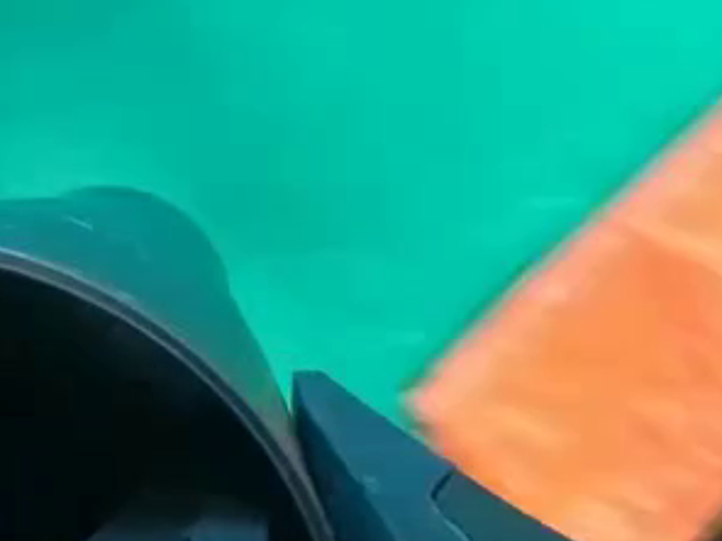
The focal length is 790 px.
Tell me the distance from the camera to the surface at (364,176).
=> ~335 millimetres
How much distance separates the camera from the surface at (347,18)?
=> ~329 millimetres
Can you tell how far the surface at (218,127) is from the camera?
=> ~326 millimetres
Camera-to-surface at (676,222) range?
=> ~347 millimetres
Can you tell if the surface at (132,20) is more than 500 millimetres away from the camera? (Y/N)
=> N
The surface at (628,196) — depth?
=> ~349 millimetres
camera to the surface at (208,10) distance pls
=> ~322 millimetres
